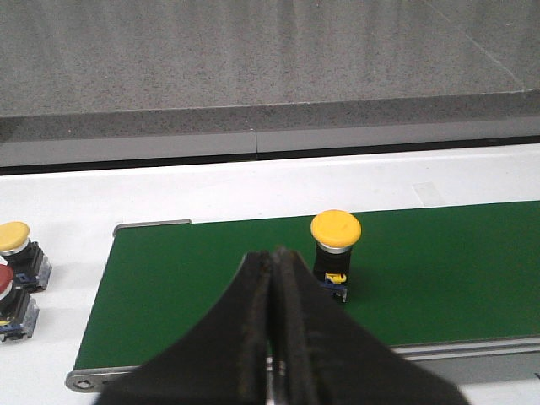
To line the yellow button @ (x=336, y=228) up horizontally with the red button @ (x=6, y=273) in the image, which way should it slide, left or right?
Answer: left
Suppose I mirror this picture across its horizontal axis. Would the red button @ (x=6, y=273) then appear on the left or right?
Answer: left
